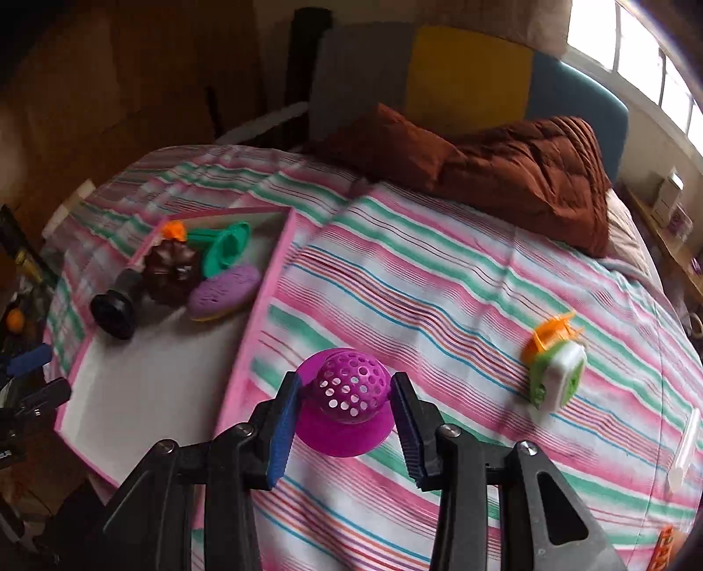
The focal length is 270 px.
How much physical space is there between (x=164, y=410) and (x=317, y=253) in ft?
0.676

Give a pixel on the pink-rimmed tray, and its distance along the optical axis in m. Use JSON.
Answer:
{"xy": [168, 373], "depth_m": 0.190}

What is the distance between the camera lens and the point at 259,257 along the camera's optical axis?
264 millimetres

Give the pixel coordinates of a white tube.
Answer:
[685,444]

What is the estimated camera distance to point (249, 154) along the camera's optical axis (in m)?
0.448

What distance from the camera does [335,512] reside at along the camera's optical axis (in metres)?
0.136

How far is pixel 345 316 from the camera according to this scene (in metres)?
0.226

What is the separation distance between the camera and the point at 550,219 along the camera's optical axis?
11.00 inches

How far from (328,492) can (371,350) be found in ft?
0.366

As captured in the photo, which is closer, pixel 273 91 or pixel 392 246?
pixel 392 246

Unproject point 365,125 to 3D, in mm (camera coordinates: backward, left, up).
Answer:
(-305, -26, 244)

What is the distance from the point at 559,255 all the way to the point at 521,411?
242 mm

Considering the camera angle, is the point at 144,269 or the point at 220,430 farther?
the point at 144,269

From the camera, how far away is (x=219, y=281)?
21.1 cm

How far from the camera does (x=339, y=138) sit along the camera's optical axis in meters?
0.342

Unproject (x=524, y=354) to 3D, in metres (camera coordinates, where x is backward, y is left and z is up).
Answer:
(-0.207, -0.164, -0.044)

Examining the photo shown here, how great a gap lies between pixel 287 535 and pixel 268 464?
117 millimetres

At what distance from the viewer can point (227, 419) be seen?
0.484ft

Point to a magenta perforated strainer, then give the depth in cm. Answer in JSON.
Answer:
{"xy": [346, 395], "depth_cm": 9.3}

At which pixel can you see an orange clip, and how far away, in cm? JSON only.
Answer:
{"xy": [551, 334], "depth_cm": 20.6}

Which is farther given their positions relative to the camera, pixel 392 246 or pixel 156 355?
pixel 392 246
